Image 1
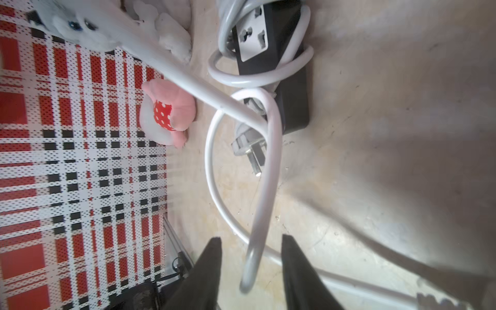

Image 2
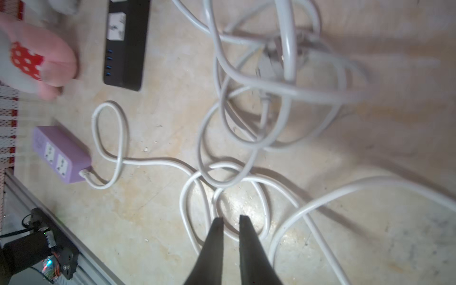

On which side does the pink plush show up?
left
